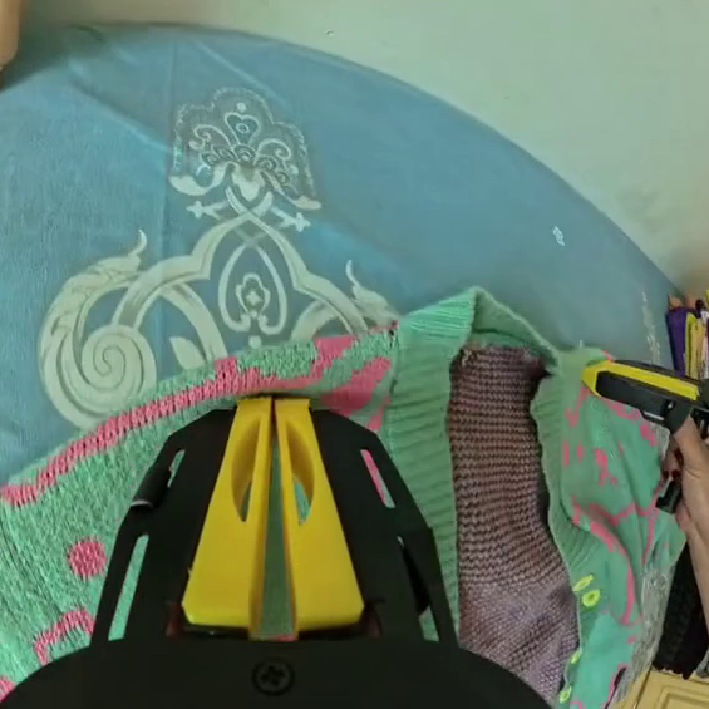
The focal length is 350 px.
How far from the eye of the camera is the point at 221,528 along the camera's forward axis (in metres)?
0.067

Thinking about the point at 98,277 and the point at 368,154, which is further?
the point at 368,154

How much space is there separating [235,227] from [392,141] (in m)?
0.212

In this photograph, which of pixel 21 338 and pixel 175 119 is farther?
pixel 175 119

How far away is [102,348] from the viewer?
0.170 metres

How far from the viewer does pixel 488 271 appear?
1.155 ft

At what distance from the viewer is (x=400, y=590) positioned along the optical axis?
61mm

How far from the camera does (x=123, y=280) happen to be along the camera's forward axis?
0.185 meters

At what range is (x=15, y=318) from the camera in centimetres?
14.5

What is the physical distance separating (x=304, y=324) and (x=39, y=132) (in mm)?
264

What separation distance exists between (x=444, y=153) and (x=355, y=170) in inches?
5.81

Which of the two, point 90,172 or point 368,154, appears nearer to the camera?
point 90,172

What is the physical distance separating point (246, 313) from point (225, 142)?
14.9 centimetres

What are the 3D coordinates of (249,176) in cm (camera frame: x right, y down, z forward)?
(-7.3, -13.8, 24.5)

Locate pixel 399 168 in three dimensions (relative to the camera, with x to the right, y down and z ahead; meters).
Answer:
(0.050, -0.182, 0.329)

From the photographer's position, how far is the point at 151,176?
208 millimetres

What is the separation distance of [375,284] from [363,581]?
0.235m

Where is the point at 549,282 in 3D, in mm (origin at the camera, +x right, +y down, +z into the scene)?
(244, -93, 413)

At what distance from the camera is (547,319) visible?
39.0cm

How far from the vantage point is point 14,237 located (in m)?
0.152

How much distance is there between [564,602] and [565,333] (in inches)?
11.94

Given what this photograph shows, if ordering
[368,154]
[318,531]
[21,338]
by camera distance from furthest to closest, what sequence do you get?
[368,154] → [21,338] → [318,531]

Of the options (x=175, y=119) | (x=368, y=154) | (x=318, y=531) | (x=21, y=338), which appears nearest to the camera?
(x=318, y=531)
